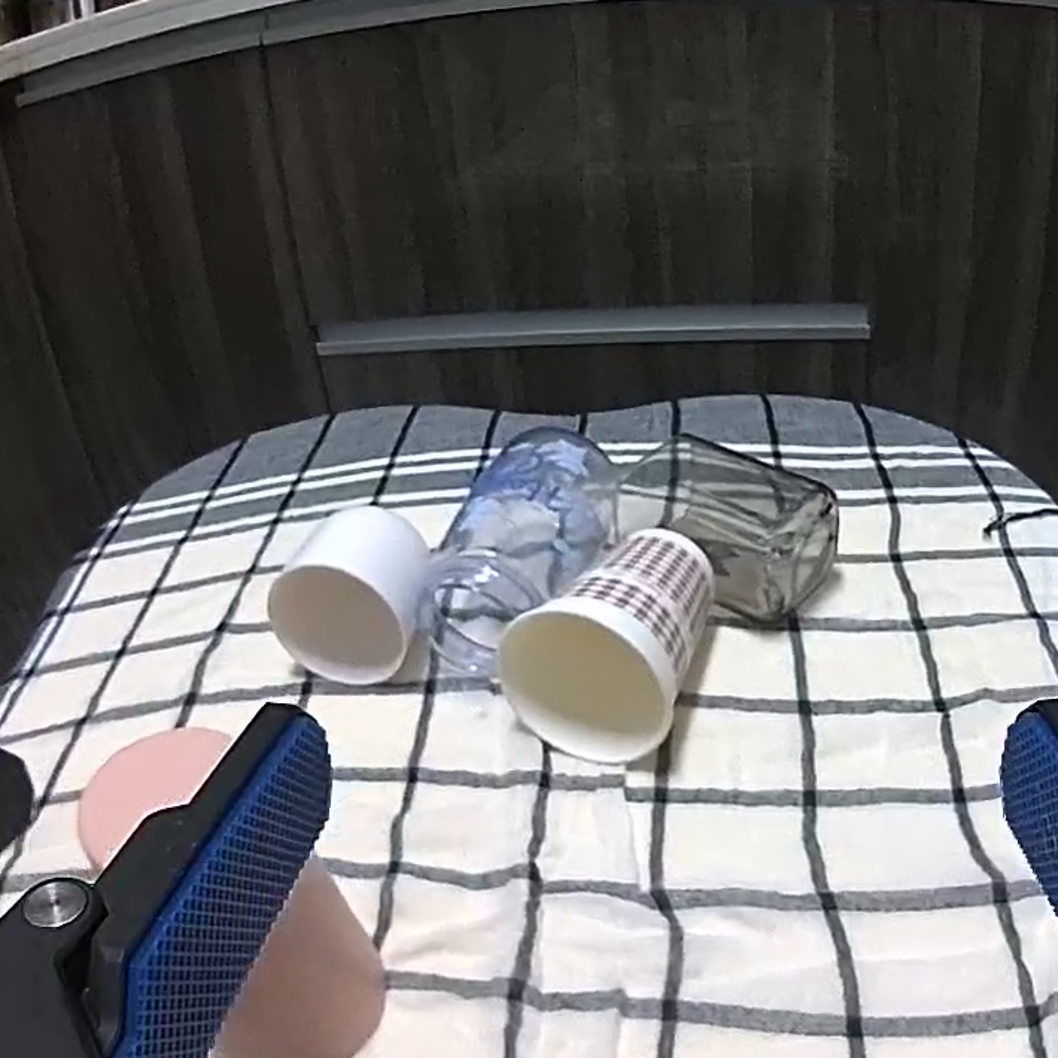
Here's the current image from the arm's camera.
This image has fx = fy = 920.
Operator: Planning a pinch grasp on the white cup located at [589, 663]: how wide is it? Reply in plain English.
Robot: 0.06 m
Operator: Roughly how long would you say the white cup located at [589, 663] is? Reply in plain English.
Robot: Roughly 0.10 m at its longest.
